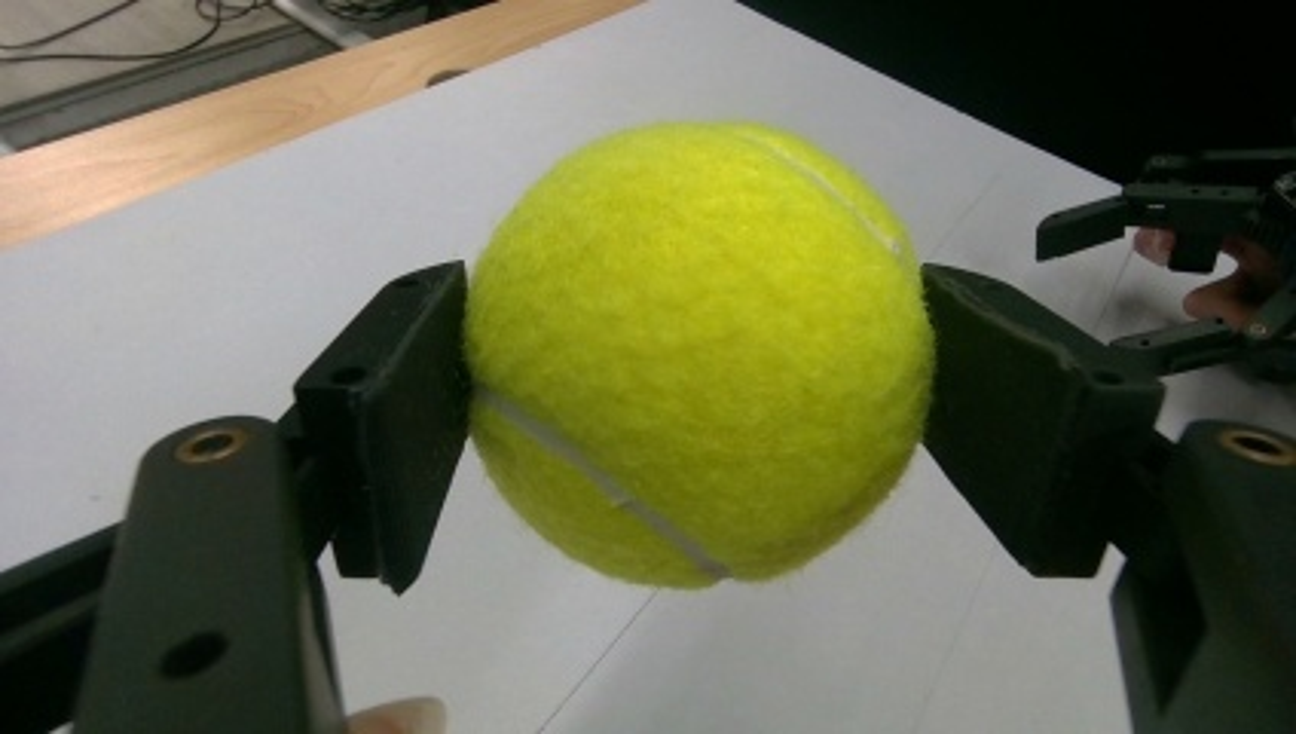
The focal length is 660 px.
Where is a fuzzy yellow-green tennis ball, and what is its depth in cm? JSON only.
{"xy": [698, 331], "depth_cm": 7.8}
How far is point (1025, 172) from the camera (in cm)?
45.4
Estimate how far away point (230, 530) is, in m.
0.059
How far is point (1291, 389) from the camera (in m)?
0.354
